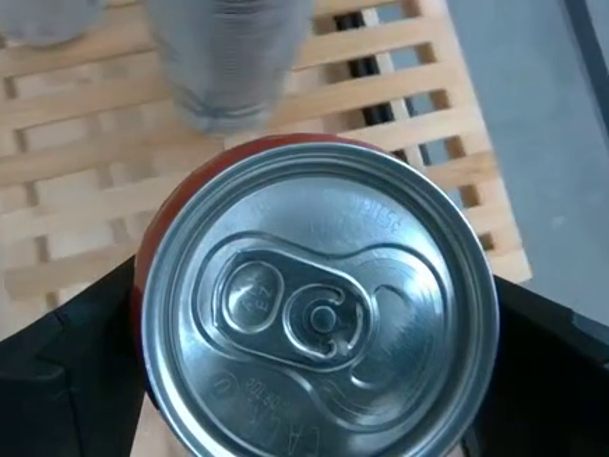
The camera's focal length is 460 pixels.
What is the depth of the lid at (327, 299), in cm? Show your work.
Actual span ≈ 5.3 cm
Endpoints: (145, 299), (495, 299)
Apparent span = 495 − 145 = 350 px
Distance = focal length × actual span ÷ apparent span = 460 × 5.3 ÷ 350 = 7.0 cm
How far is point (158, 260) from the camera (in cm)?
6.7
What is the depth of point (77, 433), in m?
0.064
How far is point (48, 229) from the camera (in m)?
0.217
